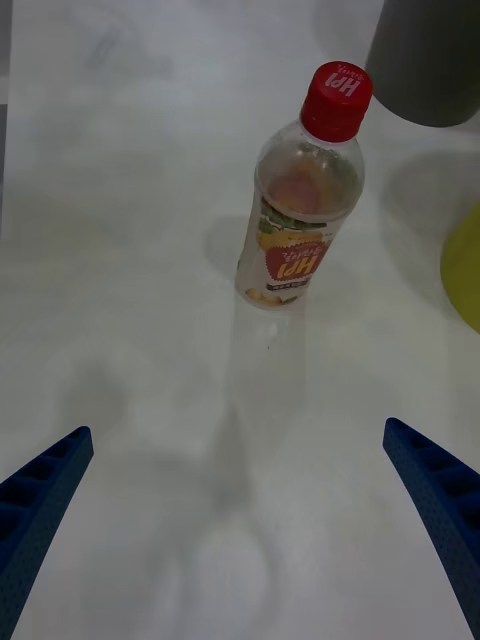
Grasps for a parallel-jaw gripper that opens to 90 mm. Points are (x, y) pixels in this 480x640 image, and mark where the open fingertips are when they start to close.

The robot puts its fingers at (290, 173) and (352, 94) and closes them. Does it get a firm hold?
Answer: Yes

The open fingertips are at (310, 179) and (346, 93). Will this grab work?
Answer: Yes

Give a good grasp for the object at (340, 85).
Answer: [[290, 113], [363, 150]]

